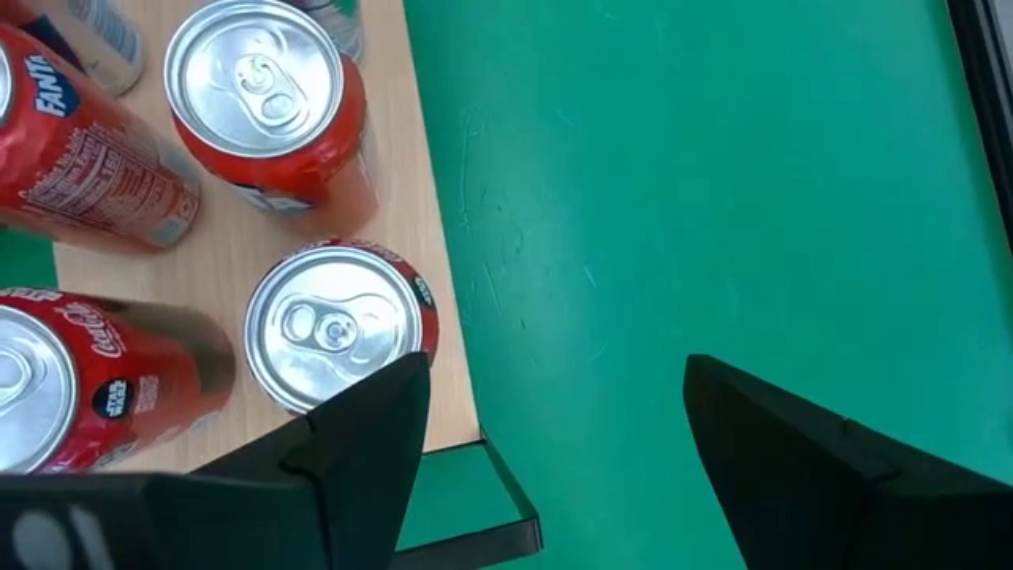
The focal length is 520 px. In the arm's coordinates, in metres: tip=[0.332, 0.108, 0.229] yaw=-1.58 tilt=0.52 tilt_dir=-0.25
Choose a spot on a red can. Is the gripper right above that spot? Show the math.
Red can: pixel (337, 323)
Spot straight below the gripper: (477, 367)
Error right in the image ≈ -0.056 m
Error up in the image ≈ 0.014 m
Image right, in the arm's axes = (cos(yaw), sin(yaw)) = (cos(-1.58), sin(-1.58)) = (-0.009, -1.000)
Image up, in the arm's axes = (-sin(yaw), cos(yaw)) = (1.000, -0.009)
Move = error right · image right + error up · image up = -0.056 · (-0.009, -1.000) + 0.014 · (1.000, -0.009) = (0.015, 0.056) m
Target = tip + move = (0.332, 0.108) + (0.015, 0.056) = (0.347, 0.164) m
Distance to move = √(0.015² + 0.056²) = 0.058 m
Lined up (within 0.02 m)? 0.058 ≥ 0.02, so no
